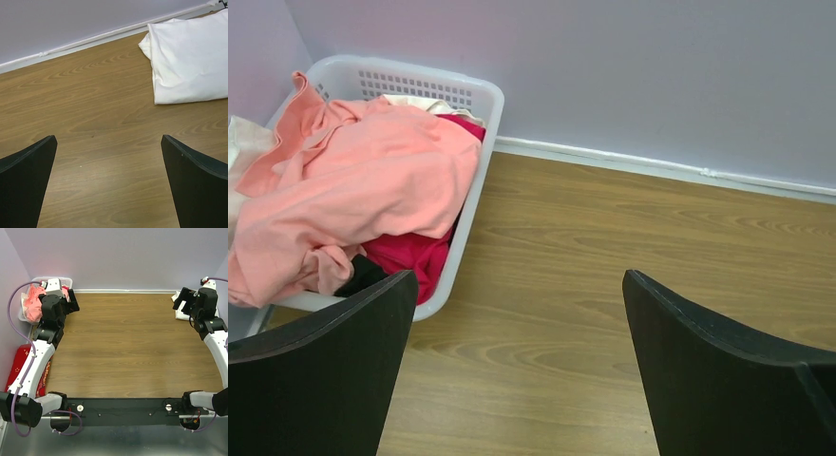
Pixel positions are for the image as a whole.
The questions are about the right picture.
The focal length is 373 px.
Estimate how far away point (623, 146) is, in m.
0.603
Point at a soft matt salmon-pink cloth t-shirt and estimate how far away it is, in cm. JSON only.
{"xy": [371, 181], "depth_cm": 35.6}
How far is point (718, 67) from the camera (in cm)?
46.8
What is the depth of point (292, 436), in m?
0.075
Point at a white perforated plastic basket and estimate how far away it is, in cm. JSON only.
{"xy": [432, 87], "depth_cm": 52.0}
